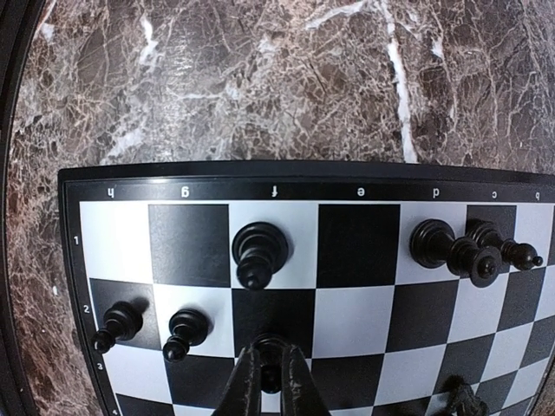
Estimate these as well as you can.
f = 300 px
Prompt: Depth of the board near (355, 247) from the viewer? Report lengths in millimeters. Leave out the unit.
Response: 105

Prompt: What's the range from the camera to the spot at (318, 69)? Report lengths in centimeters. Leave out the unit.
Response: 12

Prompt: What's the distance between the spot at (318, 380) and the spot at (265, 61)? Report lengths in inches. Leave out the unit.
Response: 5

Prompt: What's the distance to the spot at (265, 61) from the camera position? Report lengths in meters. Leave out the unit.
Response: 0.12

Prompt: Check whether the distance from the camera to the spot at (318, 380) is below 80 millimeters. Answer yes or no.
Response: No.

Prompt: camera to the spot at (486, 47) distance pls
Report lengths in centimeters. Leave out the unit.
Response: 11

